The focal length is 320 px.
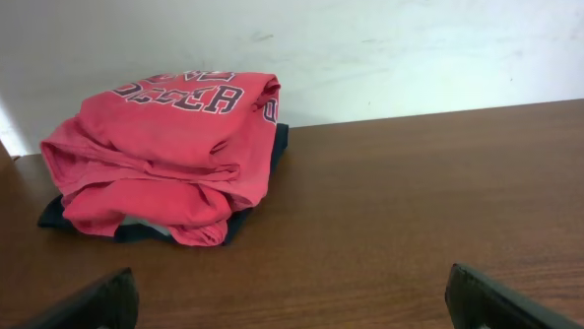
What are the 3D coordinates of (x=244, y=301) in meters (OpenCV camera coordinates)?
(-0.043, 0.126, 0.292)

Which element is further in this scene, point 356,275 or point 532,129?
point 532,129

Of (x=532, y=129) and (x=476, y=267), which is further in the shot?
(x=532, y=129)

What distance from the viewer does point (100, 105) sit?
0.358m

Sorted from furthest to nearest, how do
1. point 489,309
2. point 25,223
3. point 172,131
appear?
point 25,223
point 172,131
point 489,309

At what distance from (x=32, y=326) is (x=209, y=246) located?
0.308 m

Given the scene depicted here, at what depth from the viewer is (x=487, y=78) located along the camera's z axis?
584 mm

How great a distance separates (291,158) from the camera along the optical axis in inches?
20.51

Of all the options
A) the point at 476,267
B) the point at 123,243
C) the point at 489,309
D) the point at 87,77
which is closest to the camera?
the point at 489,309

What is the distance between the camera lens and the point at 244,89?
15.69 inches

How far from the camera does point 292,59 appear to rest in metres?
0.566

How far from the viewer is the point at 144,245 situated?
37.2cm

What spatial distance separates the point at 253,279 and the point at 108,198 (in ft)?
0.565

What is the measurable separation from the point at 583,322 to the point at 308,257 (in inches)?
8.96

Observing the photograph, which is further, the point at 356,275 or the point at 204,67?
the point at 204,67

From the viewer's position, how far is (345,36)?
0.547 metres

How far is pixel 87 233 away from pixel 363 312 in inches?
12.72

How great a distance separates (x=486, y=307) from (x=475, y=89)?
623 millimetres

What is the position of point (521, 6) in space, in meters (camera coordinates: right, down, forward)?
(0.379, -0.261, 0.524)

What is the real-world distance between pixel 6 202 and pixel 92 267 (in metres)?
0.268

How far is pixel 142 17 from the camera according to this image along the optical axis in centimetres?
52.8

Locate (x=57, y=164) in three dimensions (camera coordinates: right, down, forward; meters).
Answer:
(-0.251, 0.001, 0.341)

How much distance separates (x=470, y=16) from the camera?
0.531 m
